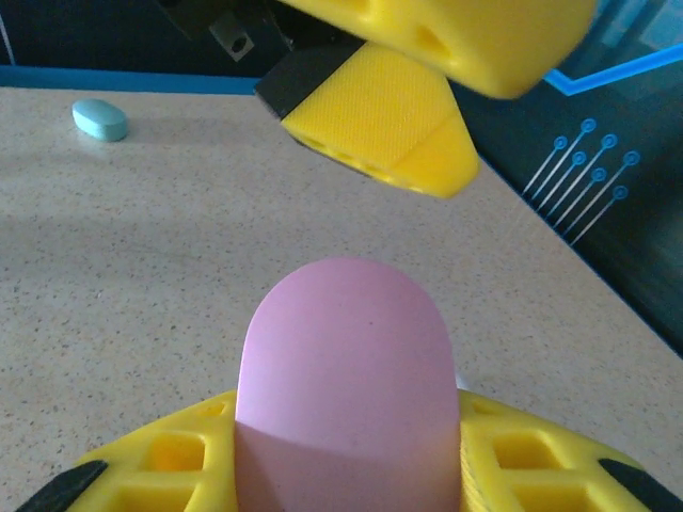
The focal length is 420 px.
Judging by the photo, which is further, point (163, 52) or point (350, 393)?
point (163, 52)

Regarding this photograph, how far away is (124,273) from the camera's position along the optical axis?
1.177ft

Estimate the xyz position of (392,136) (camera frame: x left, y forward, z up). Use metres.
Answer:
(-0.015, 0.129, 0.038)

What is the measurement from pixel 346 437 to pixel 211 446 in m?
0.022

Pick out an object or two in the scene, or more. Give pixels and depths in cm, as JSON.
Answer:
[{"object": "purple case", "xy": [343, 363], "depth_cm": 7.4}, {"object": "teal case", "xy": [99, 120], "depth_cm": 45.6}]

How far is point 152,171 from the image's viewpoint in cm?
45.6

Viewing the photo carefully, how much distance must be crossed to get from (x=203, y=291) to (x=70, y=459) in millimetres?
153

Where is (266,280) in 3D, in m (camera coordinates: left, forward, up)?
(0.072, 0.395, -0.019)

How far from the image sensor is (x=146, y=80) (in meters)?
0.597

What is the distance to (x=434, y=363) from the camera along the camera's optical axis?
7.6 cm

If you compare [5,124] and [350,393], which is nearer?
[350,393]

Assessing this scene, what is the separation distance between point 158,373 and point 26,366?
0.087 metres

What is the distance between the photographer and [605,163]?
1.775ft

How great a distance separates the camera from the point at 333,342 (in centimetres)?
7.6

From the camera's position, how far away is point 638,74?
1.624 feet

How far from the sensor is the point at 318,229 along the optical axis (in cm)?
46.1

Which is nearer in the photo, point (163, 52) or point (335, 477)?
point (335, 477)

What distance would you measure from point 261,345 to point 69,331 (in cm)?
30.6
